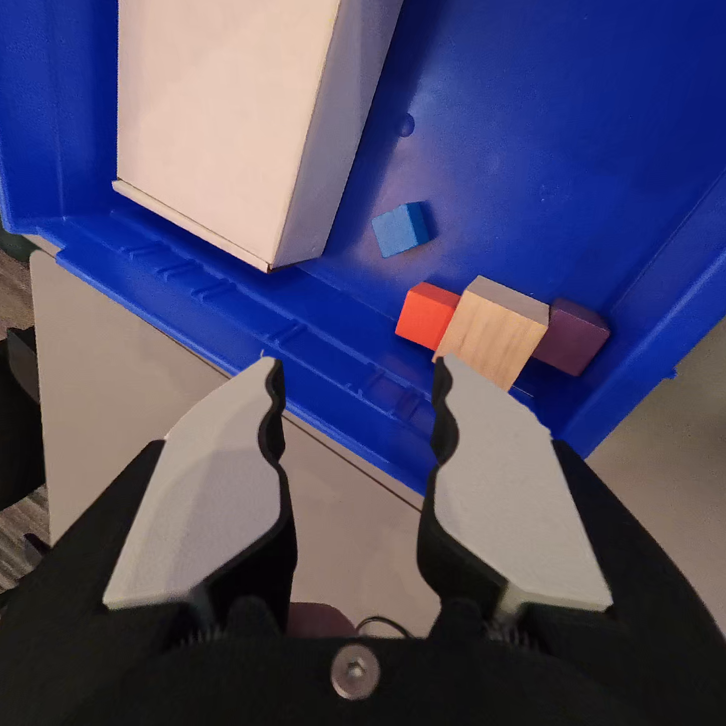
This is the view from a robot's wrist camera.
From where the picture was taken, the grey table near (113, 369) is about 15.6 inches away.
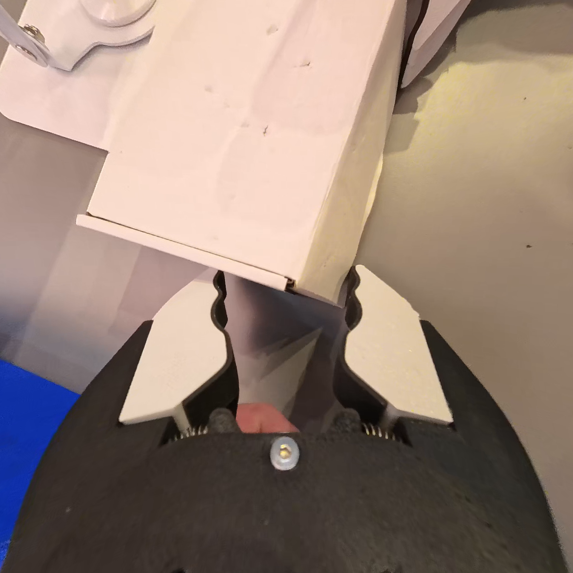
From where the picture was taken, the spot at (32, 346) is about 6.7 inches away.
